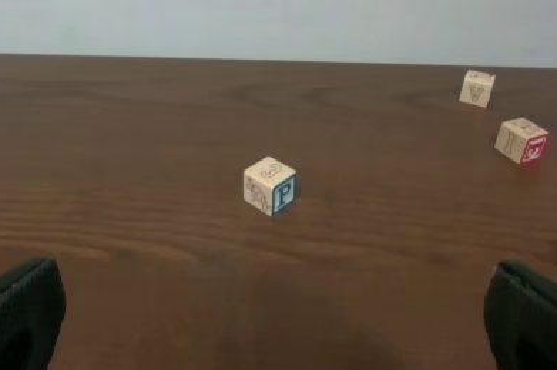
Estimate the block at (269, 178)'s real width, not how big it looks in the image. Roughly is fine.
Answer: 46 mm.
Kindly provide the distance between the block at (269, 178) and the pale wooden cube at (477, 81). Roughly is fine.
Answer: 289 mm.
What's the distance to the pale wooden cube at (477, 81) from the camera position? Roughly is fine.
Answer: 508 mm.
Depth of the block at (269, 178) from the viewer? Roughly is fine.
Answer: 354 mm.
